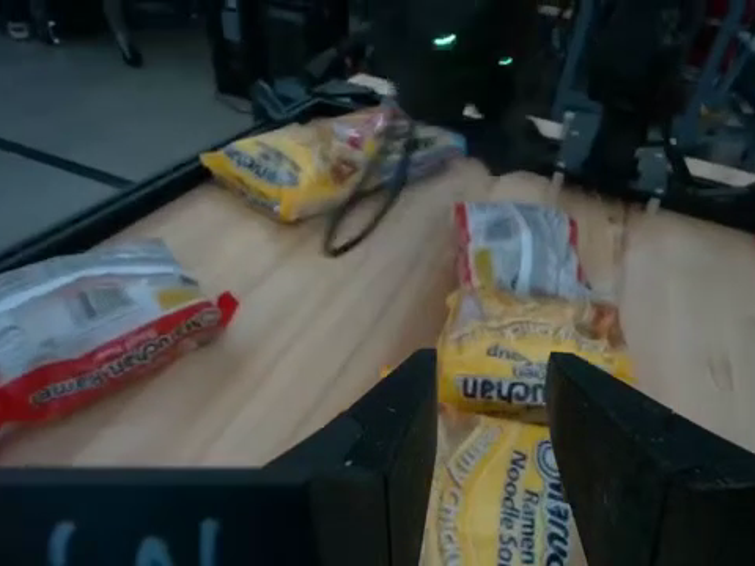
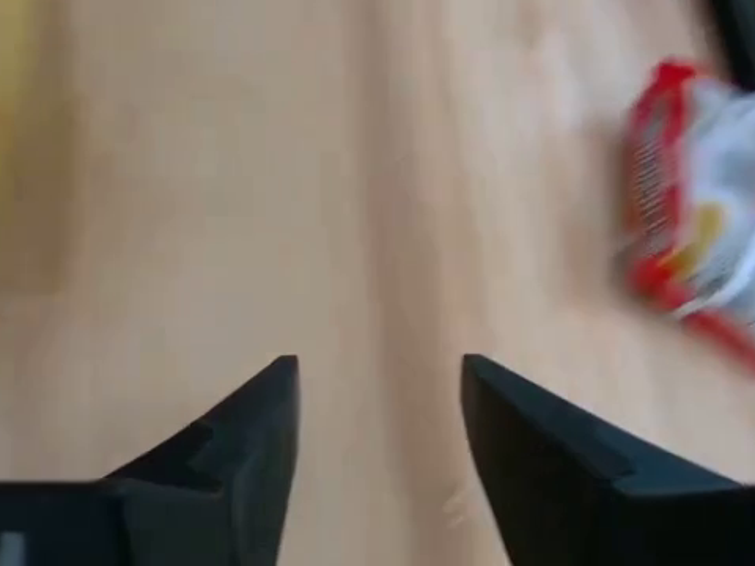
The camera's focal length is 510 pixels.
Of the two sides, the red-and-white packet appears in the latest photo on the right.
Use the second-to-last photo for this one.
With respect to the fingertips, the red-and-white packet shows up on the left side of the frame.
